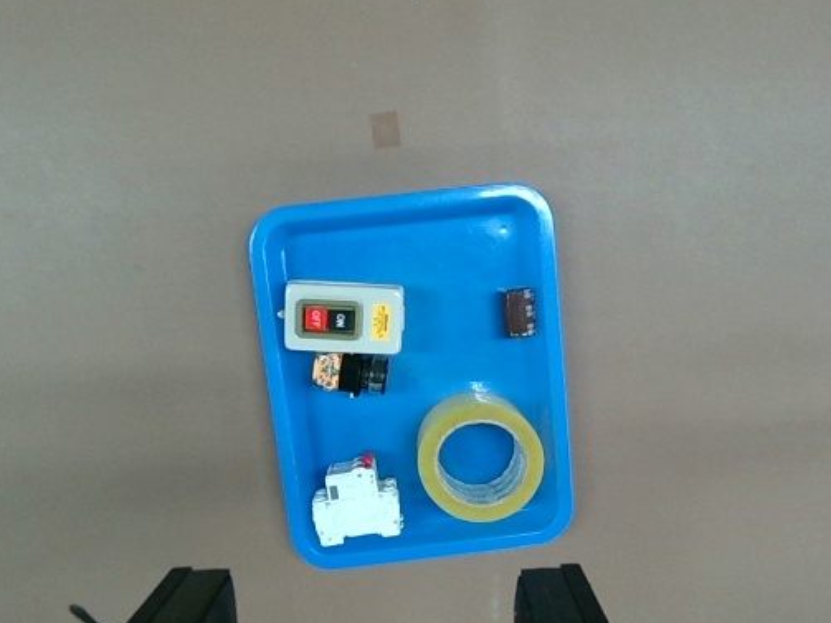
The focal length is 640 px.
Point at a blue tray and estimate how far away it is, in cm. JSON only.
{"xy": [461, 245], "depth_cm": 58.3}
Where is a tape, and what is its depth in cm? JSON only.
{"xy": [489, 501], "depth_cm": 58.3}
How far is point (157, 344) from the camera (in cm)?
58.8
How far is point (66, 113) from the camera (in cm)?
55.2
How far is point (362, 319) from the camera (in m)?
0.539
